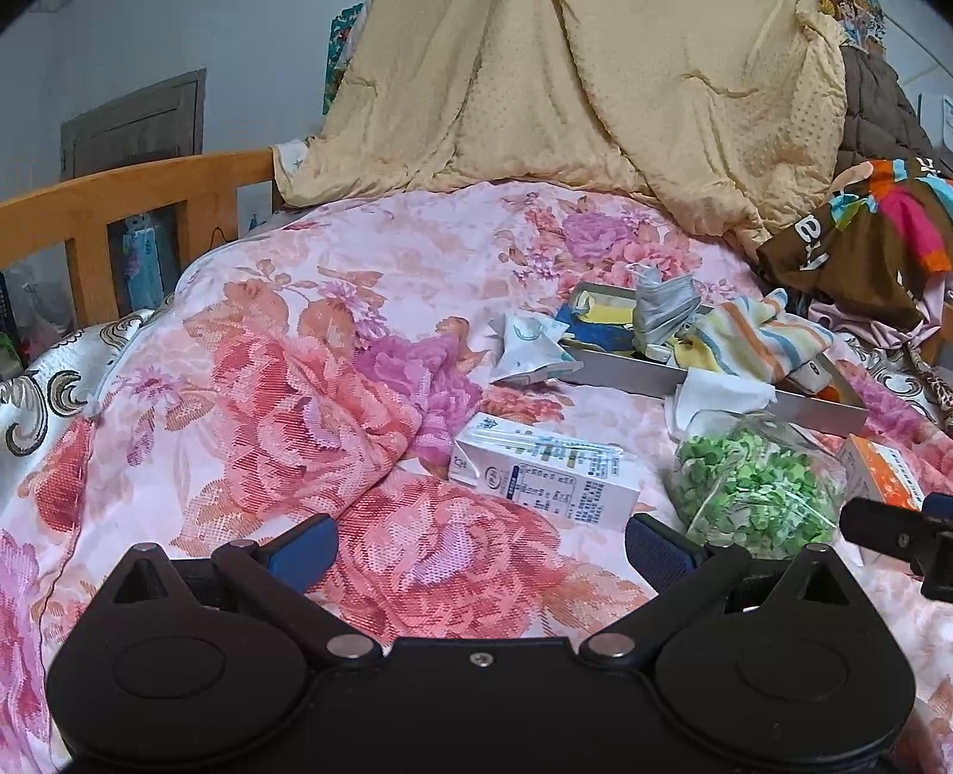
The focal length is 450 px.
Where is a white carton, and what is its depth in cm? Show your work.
Position in the image: (554, 474)
Endpoints: (453, 448), (638, 496)
Size in the image = sqrt((638 - 453)^2 + (496 - 448)^2) = 191 px
Actual size: about 11.1 cm
Depth = focal length * actual size / size in the image = 450 * 11.1 / 191 = 26.2 cm
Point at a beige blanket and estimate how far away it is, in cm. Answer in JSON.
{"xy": [713, 108], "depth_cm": 78.0}
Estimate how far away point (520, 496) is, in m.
0.26
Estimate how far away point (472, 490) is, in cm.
24.1
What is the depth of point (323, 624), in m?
0.07
